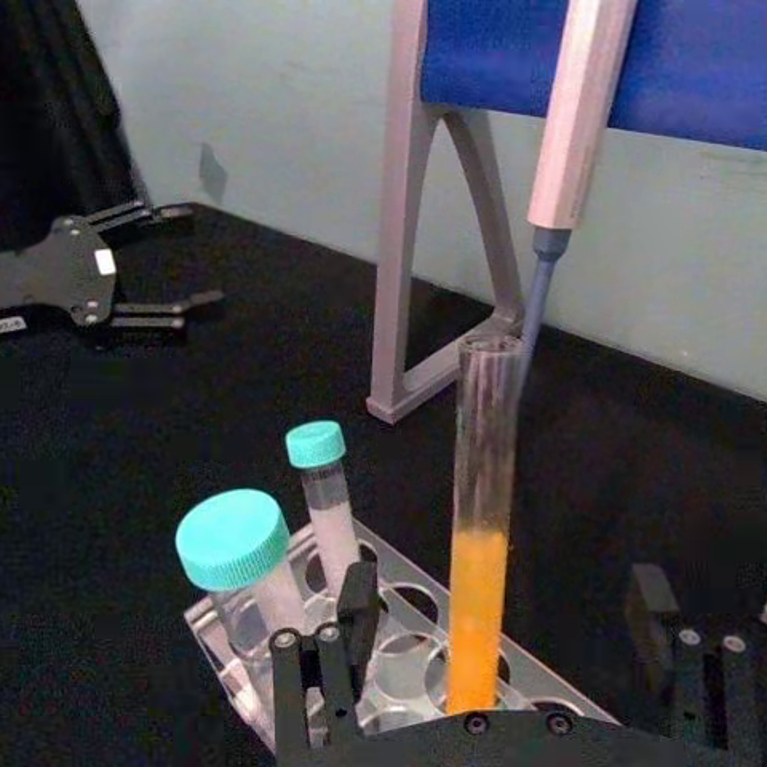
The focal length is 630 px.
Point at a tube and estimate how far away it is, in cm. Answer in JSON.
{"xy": [488, 358], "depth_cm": 17.6}
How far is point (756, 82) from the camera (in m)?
0.245
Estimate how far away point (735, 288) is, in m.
0.423
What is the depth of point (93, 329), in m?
0.334
